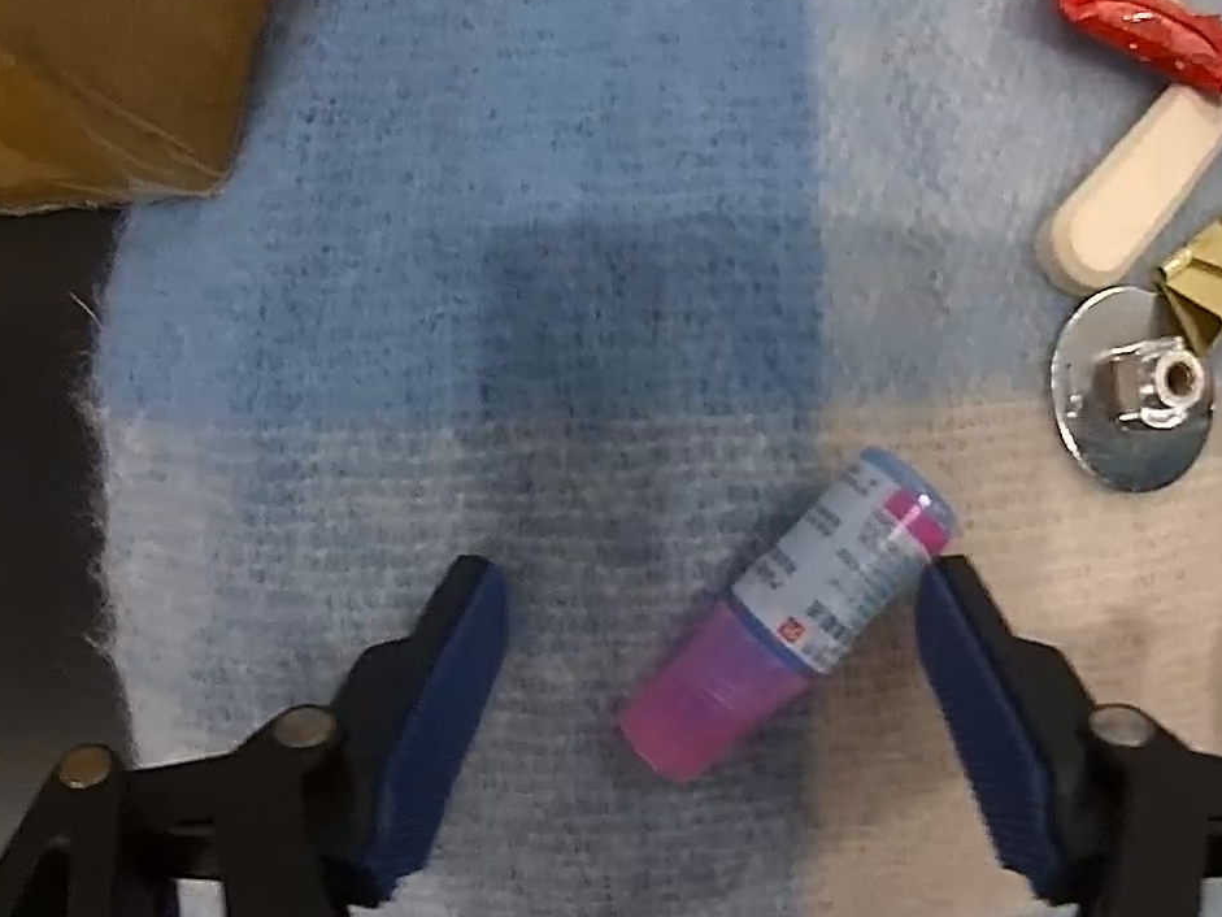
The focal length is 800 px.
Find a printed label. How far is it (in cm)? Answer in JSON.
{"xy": [856, 550], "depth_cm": 10.7}
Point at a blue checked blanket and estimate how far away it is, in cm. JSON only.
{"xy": [675, 104], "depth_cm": 12.8}
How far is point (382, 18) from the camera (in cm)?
12.3
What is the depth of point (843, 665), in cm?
12.1
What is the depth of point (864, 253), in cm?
12.8
